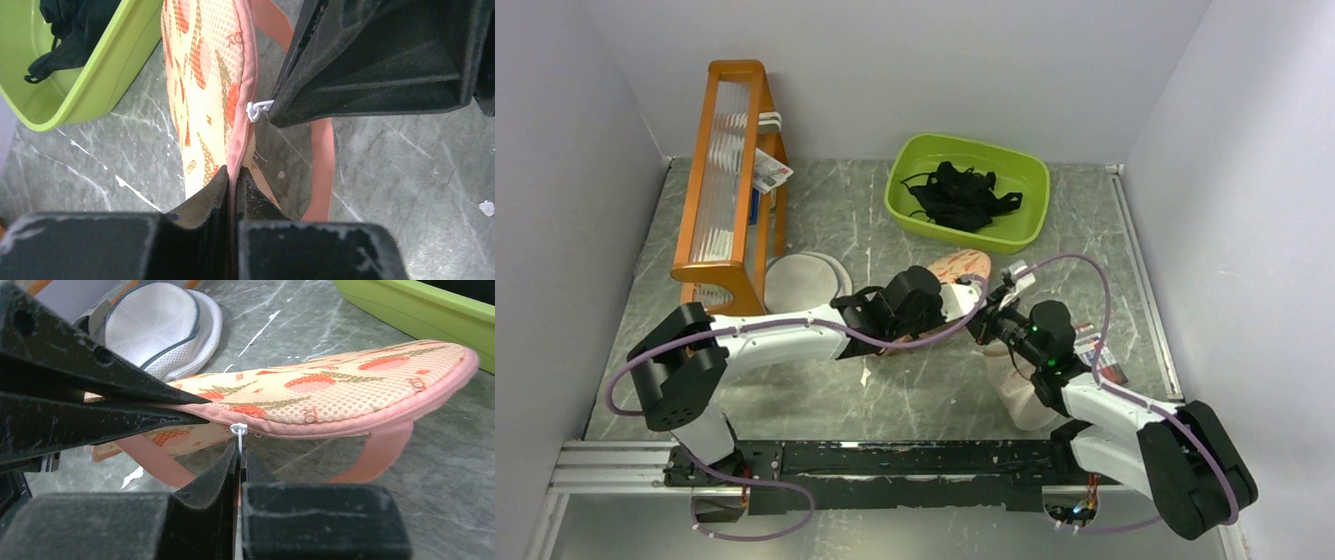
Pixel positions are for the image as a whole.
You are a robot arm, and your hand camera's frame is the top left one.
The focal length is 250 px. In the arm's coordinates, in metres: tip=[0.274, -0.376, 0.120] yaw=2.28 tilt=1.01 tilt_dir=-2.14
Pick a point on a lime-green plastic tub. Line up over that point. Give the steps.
Lime-green plastic tub: at (99, 75)
Spot straight below the gripper: (288, 165)
Error right in the image ~ -0.192 m
Error up in the image ~ 0.095 m
Image right, in the arm's axes = (cos(yaw), sin(yaw)) = (cos(2.28), sin(2.28)) = (-0.651, 0.759)
Image up, in the arm's axes = (-sin(yaw), cos(yaw)) = (-0.759, -0.651)
Move = error right * image right + error up * image up = -0.192 * (-0.651, 0.759) + 0.095 * (-0.759, -0.651) = (0.053, -0.208) m
Goal = tip + move = (0.274, -0.376) + (0.053, -0.208) = (0.327, -0.584) m
Distance to move = sqrt(0.053**2 + (-0.208)**2) = 0.215 m
Lined up already (within 0.02 m)? 0.215 >= 0.02, so no
